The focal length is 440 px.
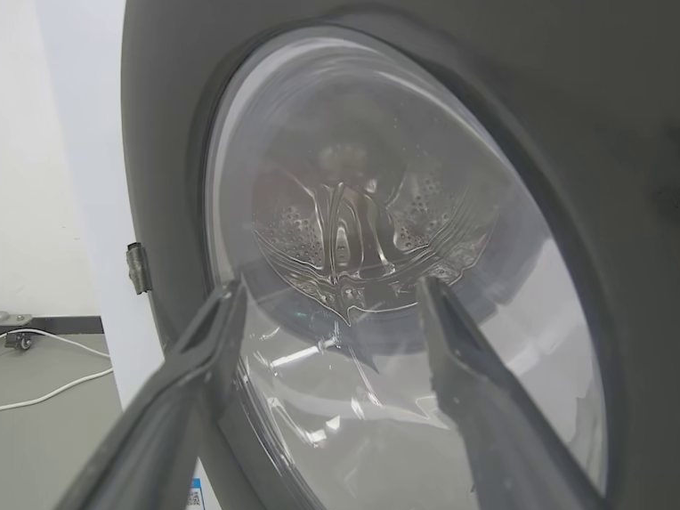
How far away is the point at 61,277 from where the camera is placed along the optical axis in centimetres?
105.8

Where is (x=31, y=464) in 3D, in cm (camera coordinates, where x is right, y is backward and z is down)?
(-54.5, -74.5, 37.0)

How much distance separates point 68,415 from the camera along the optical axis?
33.81 inches

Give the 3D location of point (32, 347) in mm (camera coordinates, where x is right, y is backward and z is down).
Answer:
(-770, -1071, 232)

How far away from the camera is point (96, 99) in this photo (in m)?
0.37

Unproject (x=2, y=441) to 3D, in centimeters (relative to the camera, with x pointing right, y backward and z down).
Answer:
(-63.5, -79.1, 35.1)

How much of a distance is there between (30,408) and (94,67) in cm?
81.8

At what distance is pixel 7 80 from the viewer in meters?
0.87

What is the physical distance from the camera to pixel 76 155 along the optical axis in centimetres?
39.2

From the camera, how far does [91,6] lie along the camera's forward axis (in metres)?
0.35

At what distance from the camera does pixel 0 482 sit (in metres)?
0.71

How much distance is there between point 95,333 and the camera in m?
1.12

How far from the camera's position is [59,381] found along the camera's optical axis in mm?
956
